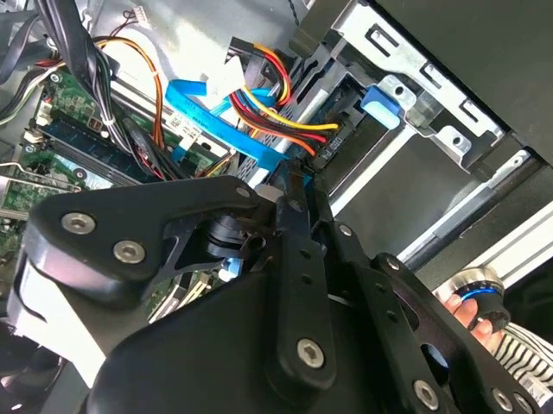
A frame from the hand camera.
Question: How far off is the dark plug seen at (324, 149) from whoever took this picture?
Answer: 146 mm

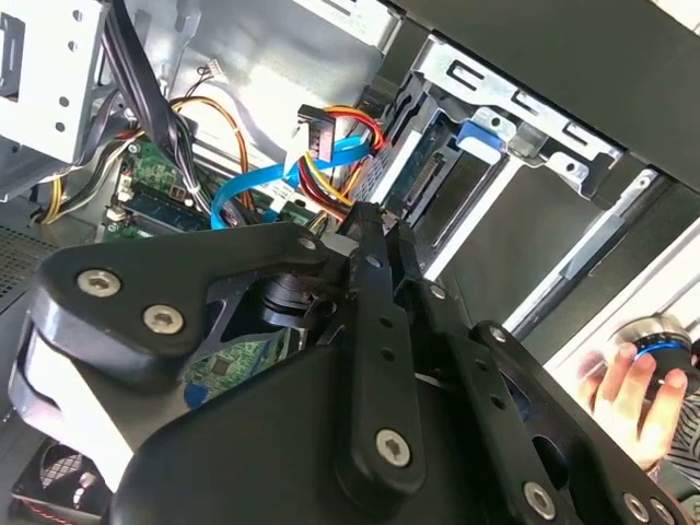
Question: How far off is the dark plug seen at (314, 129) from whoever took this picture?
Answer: 175 mm

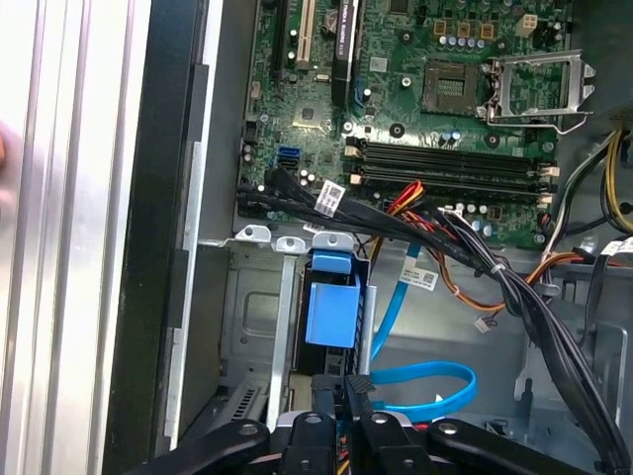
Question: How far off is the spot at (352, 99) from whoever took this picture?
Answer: 304 mm

